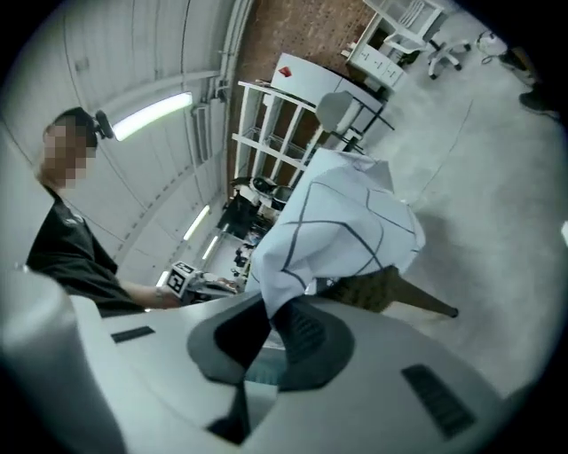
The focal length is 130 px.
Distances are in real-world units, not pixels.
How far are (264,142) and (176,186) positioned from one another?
196.9cm

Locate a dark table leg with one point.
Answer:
(425,303)

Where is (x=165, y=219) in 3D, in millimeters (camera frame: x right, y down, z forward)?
(-2525, -150, 2512)

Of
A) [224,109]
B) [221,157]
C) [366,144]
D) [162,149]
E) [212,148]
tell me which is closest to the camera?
[366,144]

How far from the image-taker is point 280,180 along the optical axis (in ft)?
11.437

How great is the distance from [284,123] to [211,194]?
324.8 cm

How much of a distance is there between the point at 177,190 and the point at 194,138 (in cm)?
112.8

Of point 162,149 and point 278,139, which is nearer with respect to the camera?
point 162,149

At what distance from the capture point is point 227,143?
2990mm

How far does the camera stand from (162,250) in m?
2.760

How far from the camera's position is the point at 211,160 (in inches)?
126.22

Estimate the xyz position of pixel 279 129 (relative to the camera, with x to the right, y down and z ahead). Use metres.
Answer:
(0.041, -1.976, 2.397)

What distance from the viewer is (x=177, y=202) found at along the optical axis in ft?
8.984

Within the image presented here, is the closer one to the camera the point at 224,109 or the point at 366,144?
the point at 366,144

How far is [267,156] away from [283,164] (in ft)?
1.434

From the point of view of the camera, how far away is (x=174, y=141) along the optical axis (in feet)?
5.901

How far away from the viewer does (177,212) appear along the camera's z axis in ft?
9.377

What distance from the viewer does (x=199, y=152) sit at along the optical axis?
251.9cm
